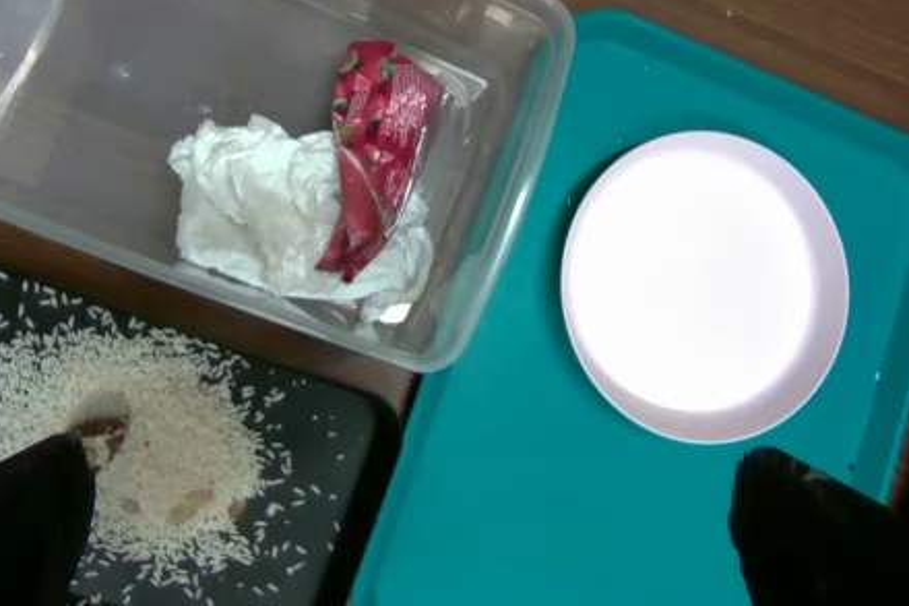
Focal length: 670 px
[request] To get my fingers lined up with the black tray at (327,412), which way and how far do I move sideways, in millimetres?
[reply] left: 50 mm
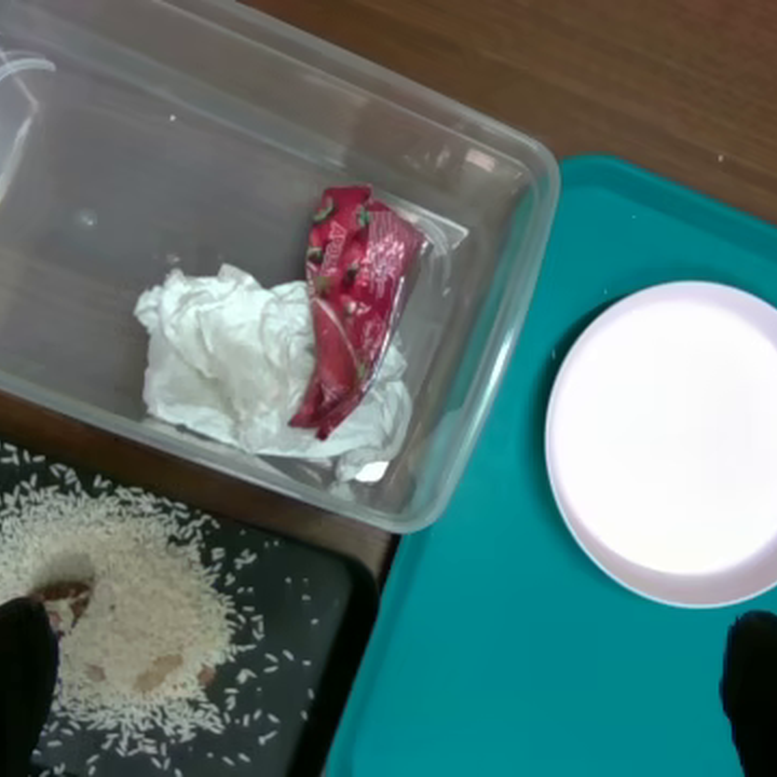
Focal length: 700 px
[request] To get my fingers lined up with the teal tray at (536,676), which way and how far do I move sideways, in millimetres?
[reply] right: 82 mm
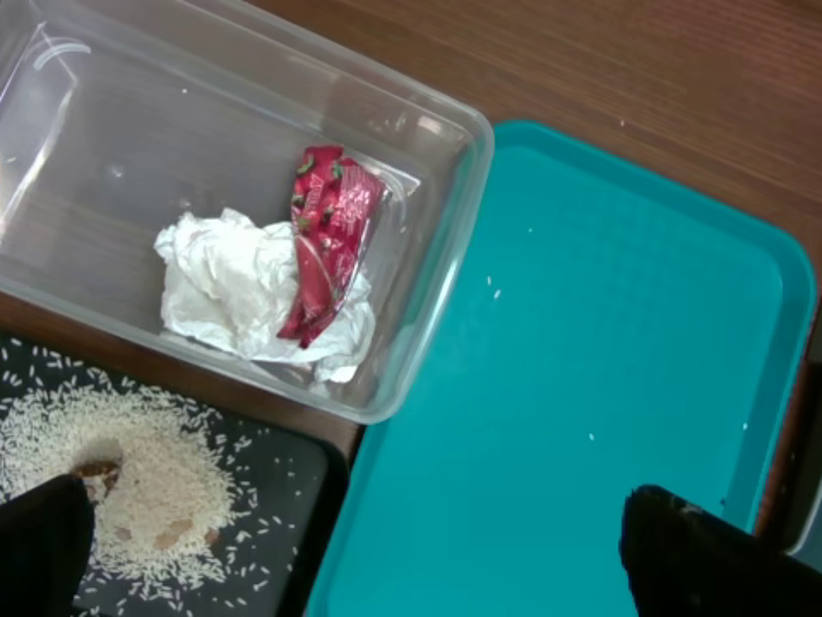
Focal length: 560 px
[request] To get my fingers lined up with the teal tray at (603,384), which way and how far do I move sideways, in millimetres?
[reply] right: 184 mm
